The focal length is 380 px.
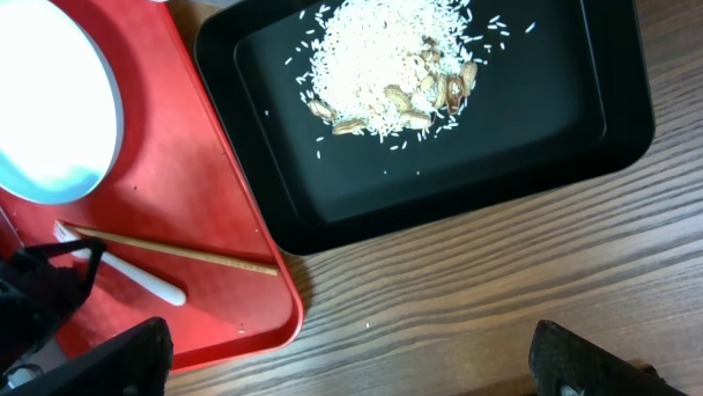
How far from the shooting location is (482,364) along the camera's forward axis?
0.341 m

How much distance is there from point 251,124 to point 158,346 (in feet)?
0.784

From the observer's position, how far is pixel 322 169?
31.3cm

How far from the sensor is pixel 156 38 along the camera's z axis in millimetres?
307

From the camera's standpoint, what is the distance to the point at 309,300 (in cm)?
35.4

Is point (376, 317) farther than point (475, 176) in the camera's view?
Yes

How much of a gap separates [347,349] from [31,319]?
0.857ft

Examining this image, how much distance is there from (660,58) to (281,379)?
1.382ft

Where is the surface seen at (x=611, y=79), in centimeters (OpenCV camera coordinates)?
(17.4, -7.9, 24.9)

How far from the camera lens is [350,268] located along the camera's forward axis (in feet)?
1.105

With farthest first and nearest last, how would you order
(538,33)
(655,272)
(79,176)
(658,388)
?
(79,176), (655,272), (538,33), (658,388)

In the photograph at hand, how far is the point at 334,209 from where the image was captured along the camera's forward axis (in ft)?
1.055

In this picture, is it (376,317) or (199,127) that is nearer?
(199,127)

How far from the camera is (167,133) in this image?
1.081 feet

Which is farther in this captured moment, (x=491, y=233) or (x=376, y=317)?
(x=376, y=317)

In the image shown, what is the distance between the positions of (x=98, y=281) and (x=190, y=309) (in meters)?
0.106

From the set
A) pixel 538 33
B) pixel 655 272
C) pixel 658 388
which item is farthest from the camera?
pixel 655 272

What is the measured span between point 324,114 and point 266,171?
68 millimetres

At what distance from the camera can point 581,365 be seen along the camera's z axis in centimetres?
7.5

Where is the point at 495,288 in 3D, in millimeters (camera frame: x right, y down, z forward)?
(122, 77, 318)

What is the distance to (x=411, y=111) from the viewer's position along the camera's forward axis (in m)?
0.281

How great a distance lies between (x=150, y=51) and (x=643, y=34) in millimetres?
367

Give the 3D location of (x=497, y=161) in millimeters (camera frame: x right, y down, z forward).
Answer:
(111, -28, 285)
